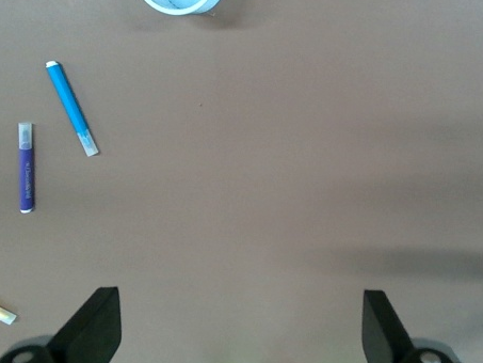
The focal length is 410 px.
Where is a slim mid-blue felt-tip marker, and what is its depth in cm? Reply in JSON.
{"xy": [53, 67], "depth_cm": 52.9}
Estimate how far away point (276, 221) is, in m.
0.596
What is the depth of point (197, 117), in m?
0.556
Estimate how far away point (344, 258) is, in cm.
61.1
